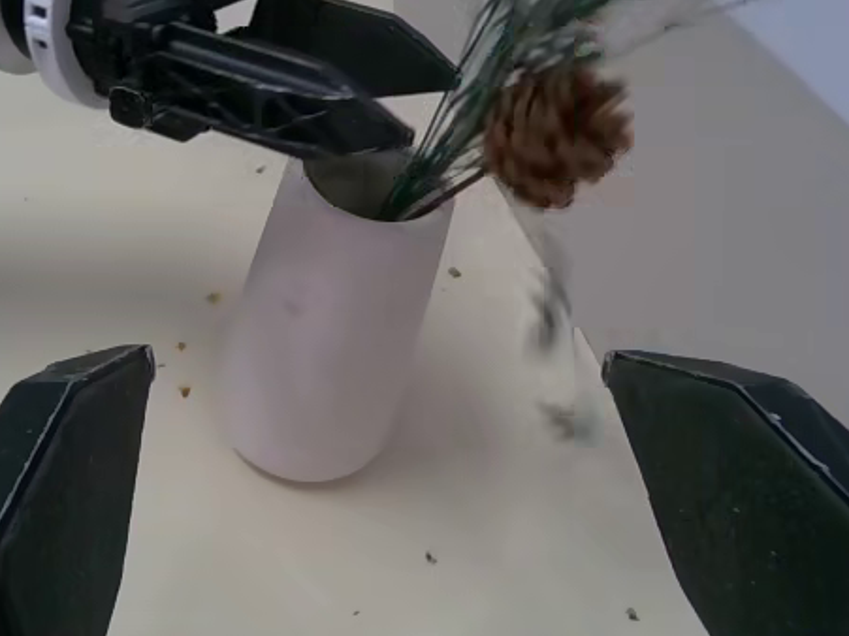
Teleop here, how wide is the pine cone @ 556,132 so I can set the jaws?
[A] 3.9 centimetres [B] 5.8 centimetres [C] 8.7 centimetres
[A] 3.9 centimetres
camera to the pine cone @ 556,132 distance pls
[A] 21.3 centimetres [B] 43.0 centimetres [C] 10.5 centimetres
[A] 21.3 centimetres
